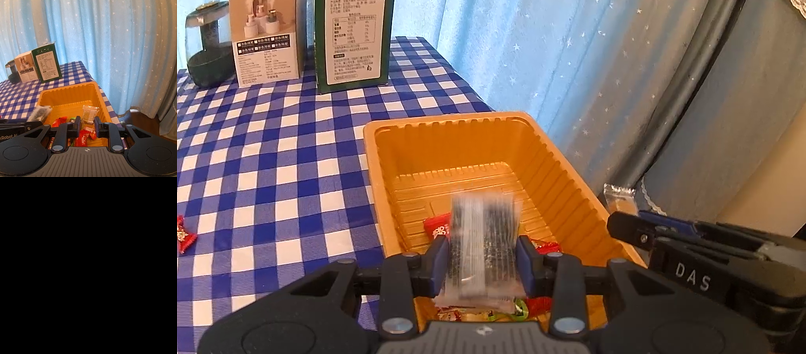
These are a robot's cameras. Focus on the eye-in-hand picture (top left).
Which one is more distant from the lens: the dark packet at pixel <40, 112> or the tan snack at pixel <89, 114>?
the dark packet
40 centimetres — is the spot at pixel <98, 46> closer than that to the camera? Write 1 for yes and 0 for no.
0
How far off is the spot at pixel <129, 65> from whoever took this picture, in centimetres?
81.1 centimetres
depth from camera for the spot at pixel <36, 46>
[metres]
0.821 metres
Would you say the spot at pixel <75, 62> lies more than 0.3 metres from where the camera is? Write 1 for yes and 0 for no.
1
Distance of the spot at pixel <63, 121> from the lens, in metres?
0.304 metres
